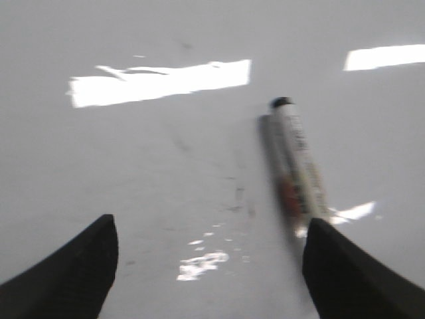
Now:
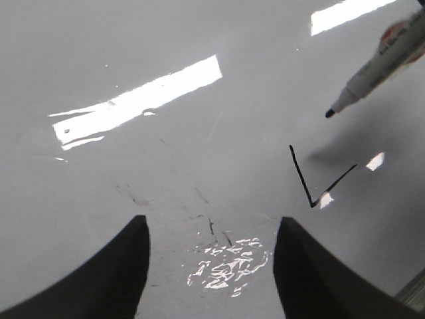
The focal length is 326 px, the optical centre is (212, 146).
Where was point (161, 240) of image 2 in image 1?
[191, 189]
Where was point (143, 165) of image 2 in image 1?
[191, 112]
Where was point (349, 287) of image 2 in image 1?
on the gripper
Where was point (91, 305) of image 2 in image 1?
on the gripper
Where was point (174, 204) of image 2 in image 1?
[212, 159]
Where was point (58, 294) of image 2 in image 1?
on the gripper
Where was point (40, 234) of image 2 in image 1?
[78, 145]
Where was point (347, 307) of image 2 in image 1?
on the gripper
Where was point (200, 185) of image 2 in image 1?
[240, 150]
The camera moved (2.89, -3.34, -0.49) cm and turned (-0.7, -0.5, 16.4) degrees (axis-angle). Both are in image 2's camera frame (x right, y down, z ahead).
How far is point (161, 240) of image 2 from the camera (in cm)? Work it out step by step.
In image 1: (191, 189)
Lens distortion: small
With the camera's turn undone = (191, 189) rotated by (0.7, 0.5, -16.4) degrees = (206, 189)
Shift in y = 189 − 240 = -51 px
Pixels from centre = 189 − 146 = 43 px
Depth = (focal length × move down − pixels from centre × move ahead) ÷ shift = (326 × (-3.34) − 43 × (-0.49)) ÷ (-51) = (-1088.84 − (-21.07)) ÷ (-51) = -1067.77 ÷ (-51) = 20.9 cm
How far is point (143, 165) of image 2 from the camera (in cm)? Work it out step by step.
In image 1: (191, 112)
Lens distortion: small
With the camera's turn undone = (191, 112) rotated by (0.7, 0.5, -16.4) degrees = (184, 115)
Shift in y = 115 − 165 = -50 px
Pixels from centre = 115 − 146 = -31 px
Depth = (focal length × move down − pixels from centre × move ahead) ÷ shift = (326 × (-3.34) − (-31) × (-0.49)) ÷ (-50) = (-1088.84 − 15.19) ÷ (-50) = -1104.03 ÷ (-50) = 22.1 cm
